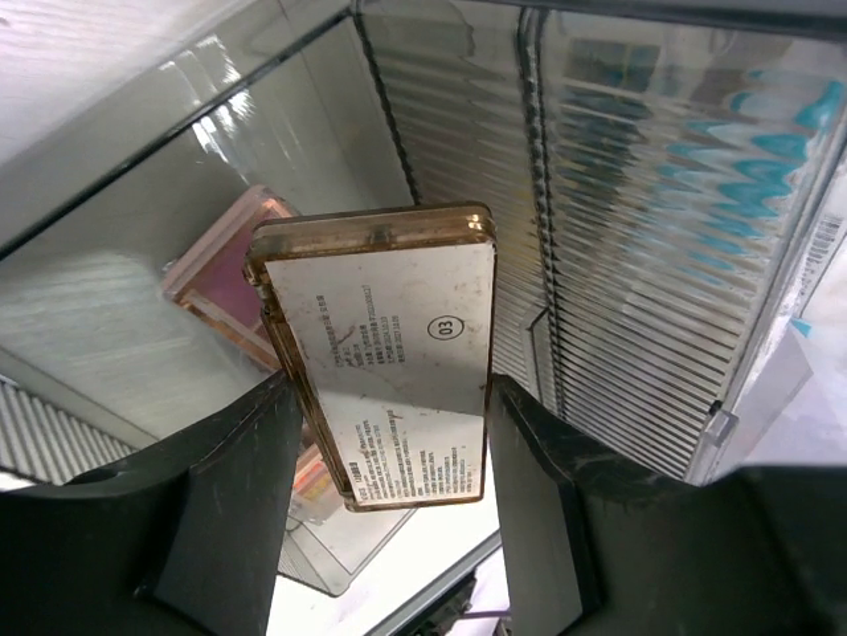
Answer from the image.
### What advance is still needed to bring the fingertips level with the pink palette at pixel (225, 272), in meters? Leave out the unit.
0.036

### Say whether the pink palette at pixel (225, 272) is left of the gripper.
yes

### How far do the arm's fingertips sit from the long gold-rimmed palette at pixel (391, 345), in meters? Leave out the unit.
0.028

